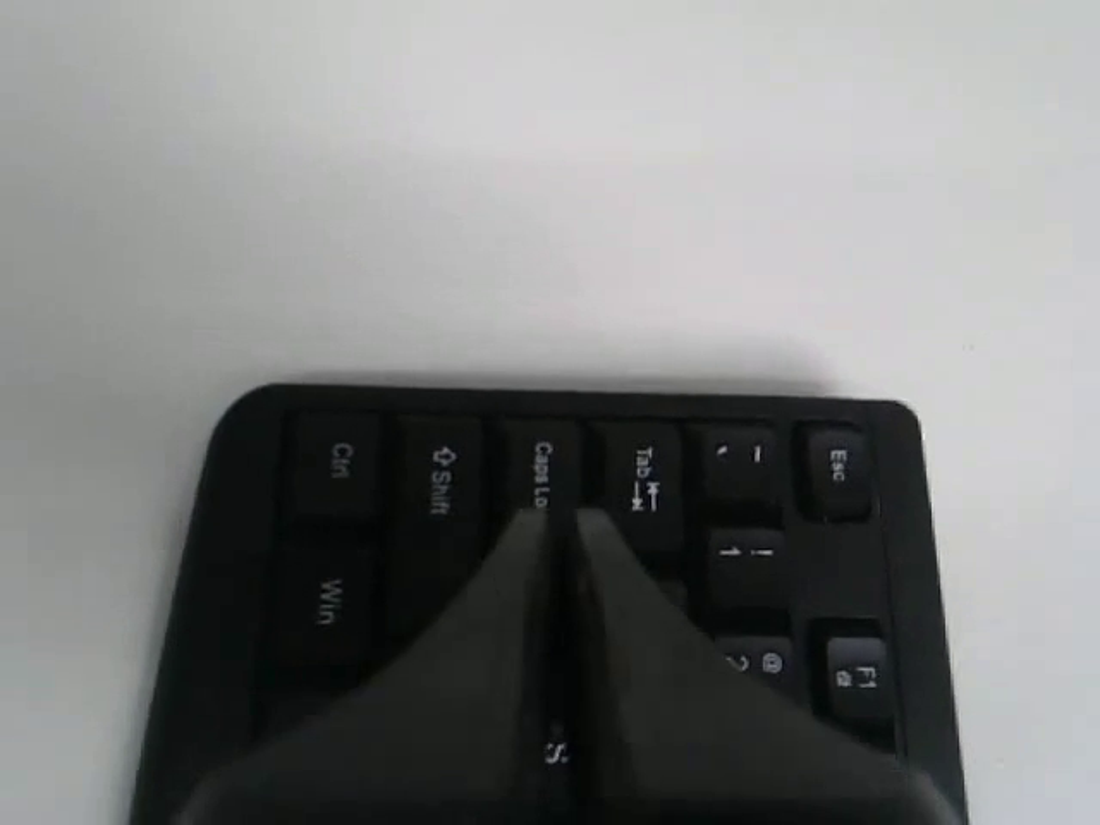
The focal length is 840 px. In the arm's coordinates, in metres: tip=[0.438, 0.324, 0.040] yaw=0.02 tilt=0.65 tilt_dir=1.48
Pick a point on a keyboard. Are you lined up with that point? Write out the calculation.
Keyboard: pixel (353, 506)
Spot straight below the gripper: (527, 618)
Offset right in the picture ≈ -0.034 m
Offset up in the picture ≈ 0.020 m
Picture right, in the arm's axes = (cos(yaw), sin(yaw)) = (cos(0.02), sin(0.02)) = (1.000, 0.020)
Picture up, in the arm's axes = (-sin(yaw), cos(yaw)) = (-0.020, 1.000)
Move = offset right × picture right + offset up × picture up = -0.034 × (1.000, 0.020) + 0.020 × (-0.020, 1.000) = (-0.034, 0.019) m
New position = tip + move = (0.438, 0.324) + (-0.034, 0.019) = (0.404, 0.343) m
Length of the move = √((-0.034)² + 0.019²) = 0.039 m
Lined up (within 0.02 m)? 0.039 ≥ 0.02, so no
